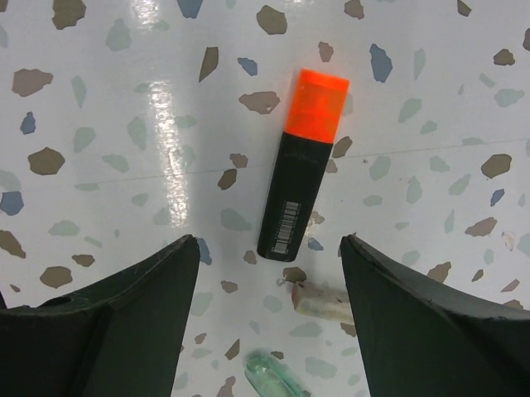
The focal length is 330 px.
[INFO] the highlighter at 308,136 maximum length: 104 mm
[INFO] the highlighter at 308,136 breadth: 26 mm
